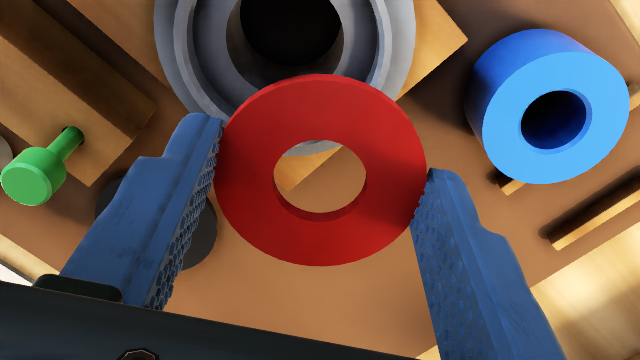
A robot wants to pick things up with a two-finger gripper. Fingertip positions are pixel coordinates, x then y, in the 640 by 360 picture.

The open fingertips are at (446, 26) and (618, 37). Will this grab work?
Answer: No

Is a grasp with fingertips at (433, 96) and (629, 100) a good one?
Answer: Yes

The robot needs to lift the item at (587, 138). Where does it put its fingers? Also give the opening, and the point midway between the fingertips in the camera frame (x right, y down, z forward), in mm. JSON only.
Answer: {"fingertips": [[459, 156], [613, 29]], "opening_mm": 77, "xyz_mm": [88, -34, 219]}

